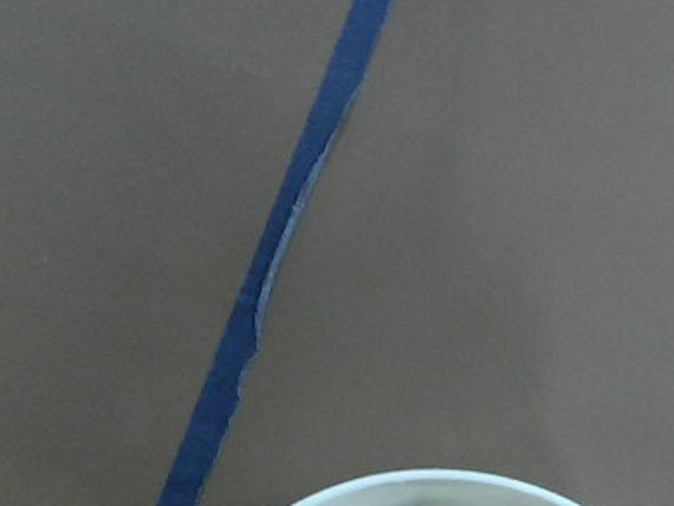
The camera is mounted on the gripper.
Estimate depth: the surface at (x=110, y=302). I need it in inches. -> approximately 8.3 in
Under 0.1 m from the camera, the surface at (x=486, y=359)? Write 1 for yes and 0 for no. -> 0
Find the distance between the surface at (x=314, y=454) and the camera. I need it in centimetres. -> approximately 20.4 cm
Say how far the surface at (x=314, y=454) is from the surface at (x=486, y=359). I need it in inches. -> approximately 2.0 in
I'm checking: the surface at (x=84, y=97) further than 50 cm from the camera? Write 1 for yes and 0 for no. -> 0
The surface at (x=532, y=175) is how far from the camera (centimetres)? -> approximately 21.0 cm
